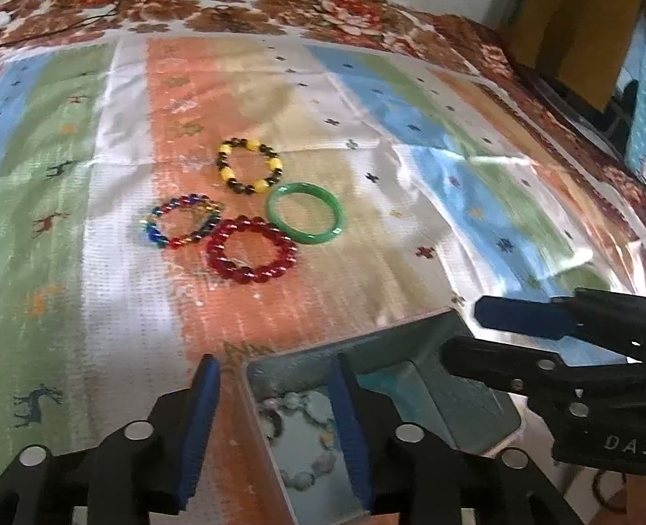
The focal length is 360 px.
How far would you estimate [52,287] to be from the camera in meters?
0.208

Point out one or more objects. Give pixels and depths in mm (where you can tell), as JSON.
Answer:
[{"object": "grey tin box", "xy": [450, 394], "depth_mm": 221}, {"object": "yellow-and-black bracelet", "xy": [248, 166]}, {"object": "green bangle", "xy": [305, 214]}, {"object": "red bead bracelet", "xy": [253, 256]}, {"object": "pale bead bracelet", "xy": [302, 438]}]

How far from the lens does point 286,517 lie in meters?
0.123

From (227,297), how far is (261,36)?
0.633 metres

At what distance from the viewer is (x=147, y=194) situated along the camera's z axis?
294 millimetres

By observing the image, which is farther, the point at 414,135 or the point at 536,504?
the point at 414,135

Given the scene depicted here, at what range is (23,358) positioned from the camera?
168mm

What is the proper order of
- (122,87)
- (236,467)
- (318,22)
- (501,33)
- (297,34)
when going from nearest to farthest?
(236,467)
(122,87)
(297,34)
(318,22)
(501,33)

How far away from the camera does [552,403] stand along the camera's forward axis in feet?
0.324

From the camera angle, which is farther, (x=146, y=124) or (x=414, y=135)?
(x=414, y=135)

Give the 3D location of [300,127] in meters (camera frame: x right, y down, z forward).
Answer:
(-0.025, -0.166, 0.424)

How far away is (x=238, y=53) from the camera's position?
546 millimetres

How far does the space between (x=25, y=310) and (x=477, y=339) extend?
10.96 inches

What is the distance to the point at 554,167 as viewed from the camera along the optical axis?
654 mm

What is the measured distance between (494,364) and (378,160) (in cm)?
33.3

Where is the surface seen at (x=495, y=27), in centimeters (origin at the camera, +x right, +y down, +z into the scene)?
(74.8, -96.1, 113.6)

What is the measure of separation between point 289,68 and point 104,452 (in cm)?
61.2

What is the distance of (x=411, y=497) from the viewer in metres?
0.058
